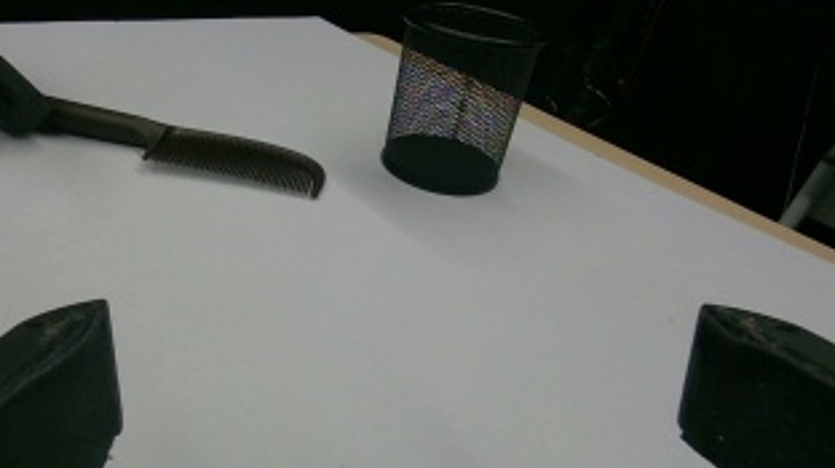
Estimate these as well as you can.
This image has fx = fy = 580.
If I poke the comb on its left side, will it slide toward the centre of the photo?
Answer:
yes
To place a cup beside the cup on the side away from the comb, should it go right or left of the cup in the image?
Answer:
right
